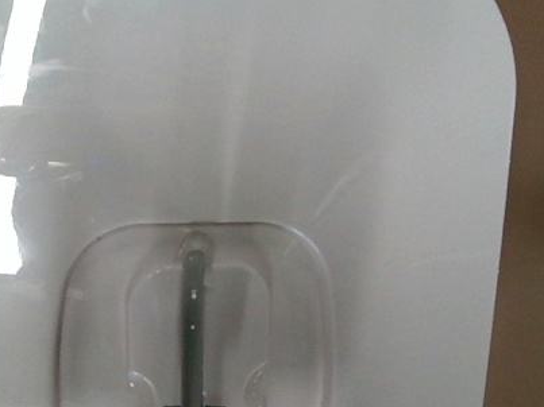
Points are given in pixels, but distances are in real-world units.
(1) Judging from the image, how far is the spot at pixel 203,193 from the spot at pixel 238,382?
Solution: about 8.2cm
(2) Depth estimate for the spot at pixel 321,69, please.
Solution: about 21.7cm
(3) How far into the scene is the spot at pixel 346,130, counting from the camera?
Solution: about 22.3cm
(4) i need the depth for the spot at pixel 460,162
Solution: about 23.1cm
